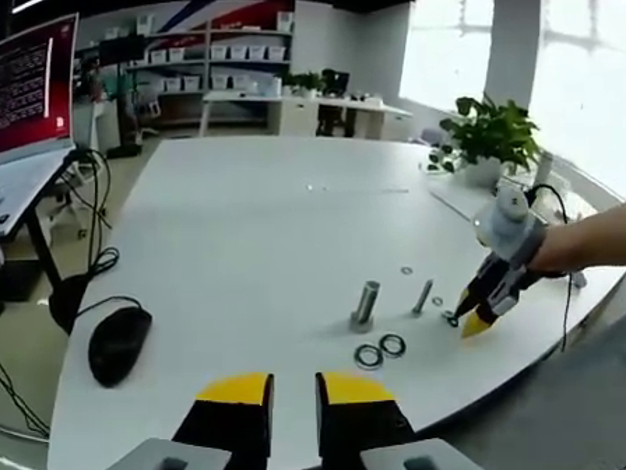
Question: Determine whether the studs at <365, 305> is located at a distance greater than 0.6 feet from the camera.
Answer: yes

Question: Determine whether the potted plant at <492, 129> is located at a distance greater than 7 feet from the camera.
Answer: no

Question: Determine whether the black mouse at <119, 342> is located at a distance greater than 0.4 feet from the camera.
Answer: yes

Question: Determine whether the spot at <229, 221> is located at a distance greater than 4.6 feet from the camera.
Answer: no

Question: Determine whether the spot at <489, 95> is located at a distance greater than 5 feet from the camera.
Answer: yes

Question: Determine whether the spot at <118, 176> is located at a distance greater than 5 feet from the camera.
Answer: yes

